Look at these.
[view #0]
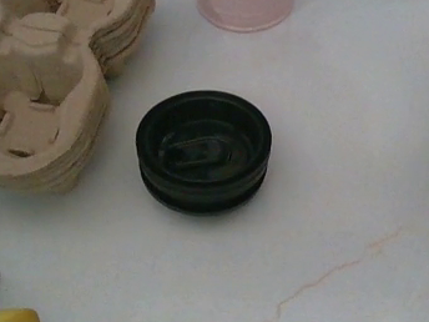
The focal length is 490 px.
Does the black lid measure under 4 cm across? no
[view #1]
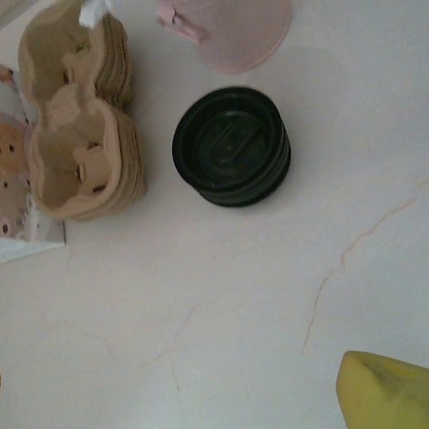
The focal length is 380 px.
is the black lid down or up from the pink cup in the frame down
